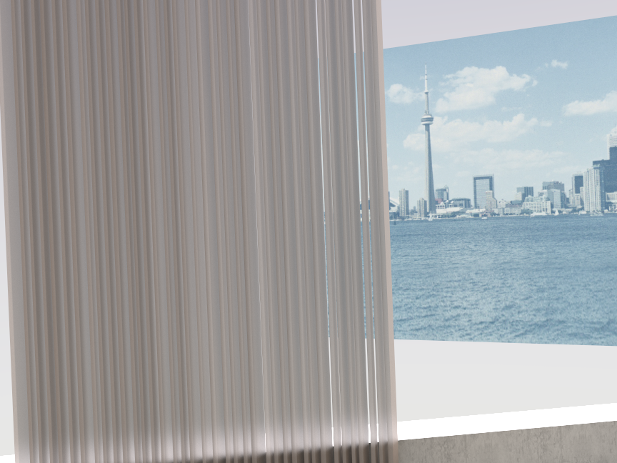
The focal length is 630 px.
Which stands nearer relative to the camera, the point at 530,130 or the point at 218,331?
the point at 218,331

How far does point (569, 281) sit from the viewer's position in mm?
28799

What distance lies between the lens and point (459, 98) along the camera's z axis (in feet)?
100

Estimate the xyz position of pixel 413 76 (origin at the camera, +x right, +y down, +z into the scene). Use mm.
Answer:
(5202, -7684, 31376)

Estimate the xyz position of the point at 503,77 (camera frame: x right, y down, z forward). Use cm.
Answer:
(922, -726, 2972)

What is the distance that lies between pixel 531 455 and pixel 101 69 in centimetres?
182

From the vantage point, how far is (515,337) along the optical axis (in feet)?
97.7

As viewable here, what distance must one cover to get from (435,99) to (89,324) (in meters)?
30.7

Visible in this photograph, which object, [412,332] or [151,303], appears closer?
[151,303]

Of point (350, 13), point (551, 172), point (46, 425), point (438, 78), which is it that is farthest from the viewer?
point (438, 78)

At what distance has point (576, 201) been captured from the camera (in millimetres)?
28614

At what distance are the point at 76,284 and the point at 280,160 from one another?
0.70 metres

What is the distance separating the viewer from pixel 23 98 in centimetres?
182

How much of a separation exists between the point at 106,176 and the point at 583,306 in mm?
30013

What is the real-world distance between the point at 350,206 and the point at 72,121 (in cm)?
84

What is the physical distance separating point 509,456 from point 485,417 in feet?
0.56

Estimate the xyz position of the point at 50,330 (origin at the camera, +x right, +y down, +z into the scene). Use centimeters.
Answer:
(-74, 28, 182)

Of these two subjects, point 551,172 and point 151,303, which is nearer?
point 151,303

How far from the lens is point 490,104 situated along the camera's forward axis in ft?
98.3

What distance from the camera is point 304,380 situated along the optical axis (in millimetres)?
1909

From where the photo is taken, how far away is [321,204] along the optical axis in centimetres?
195

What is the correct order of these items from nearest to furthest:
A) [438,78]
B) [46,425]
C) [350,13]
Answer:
1. [46,425]
2. [350,13]
3. [438,78]

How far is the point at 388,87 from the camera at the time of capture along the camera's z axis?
3187 cm
